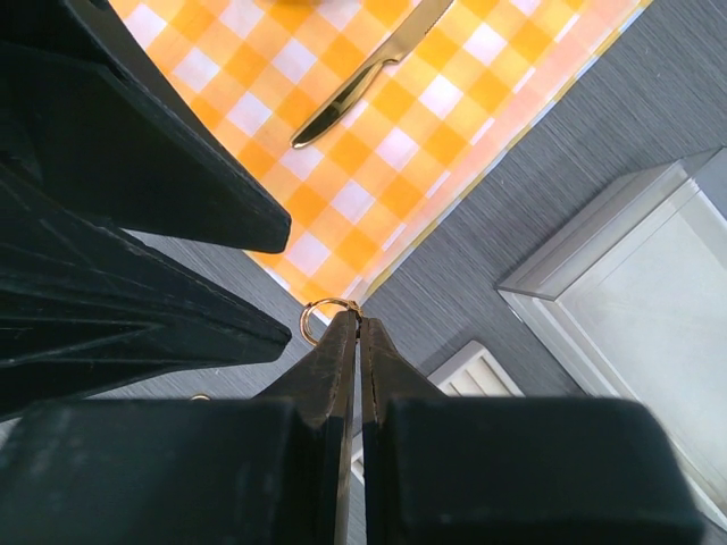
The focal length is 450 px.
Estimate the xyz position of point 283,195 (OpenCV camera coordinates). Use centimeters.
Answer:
(-6.1, -5.7, 33.1)

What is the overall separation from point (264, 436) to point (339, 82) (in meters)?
0.34

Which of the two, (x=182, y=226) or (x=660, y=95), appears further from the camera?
(x=660, y=95)

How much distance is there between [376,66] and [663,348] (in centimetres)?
29.4

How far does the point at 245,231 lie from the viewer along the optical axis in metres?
0.14

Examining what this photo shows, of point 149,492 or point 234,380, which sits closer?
point 149,492

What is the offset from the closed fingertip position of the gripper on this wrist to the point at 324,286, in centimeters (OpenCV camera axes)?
(-2.7, -0.7, 17.9)

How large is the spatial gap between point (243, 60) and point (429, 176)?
0.16 m

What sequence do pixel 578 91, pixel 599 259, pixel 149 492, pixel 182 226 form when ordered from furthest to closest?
pixel 578 91 > pixel 599 259 > pixel 182 226 > pixel 149 492

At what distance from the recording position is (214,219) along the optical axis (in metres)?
0.13

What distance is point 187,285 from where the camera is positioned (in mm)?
93

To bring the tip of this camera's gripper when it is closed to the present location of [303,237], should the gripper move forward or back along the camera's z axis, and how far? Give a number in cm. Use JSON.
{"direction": "forward", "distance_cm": 18.1}

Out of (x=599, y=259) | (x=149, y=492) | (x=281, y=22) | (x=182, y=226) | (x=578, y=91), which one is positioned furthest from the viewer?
(x=578, y=91)

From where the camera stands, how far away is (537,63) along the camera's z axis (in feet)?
1.11

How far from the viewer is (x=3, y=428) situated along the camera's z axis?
1.064 ft

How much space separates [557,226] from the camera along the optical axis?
1.155ft

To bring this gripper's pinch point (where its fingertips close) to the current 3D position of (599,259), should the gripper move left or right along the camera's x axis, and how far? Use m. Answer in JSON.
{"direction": "right", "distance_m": 0.135}

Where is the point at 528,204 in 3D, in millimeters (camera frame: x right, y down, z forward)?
(129, -53, 349)

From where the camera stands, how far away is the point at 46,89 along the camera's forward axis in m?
0.09

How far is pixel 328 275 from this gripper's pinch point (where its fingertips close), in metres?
0.18

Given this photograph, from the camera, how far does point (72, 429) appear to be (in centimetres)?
3.3

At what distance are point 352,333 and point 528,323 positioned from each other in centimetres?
25.0

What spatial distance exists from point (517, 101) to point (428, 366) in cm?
21.6

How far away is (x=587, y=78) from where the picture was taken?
1.140 ft

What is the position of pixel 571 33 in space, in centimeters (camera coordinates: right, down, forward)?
(16.0, -18.4, 34.0)

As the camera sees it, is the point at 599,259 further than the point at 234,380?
No

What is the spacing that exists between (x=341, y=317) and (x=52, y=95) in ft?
0.30
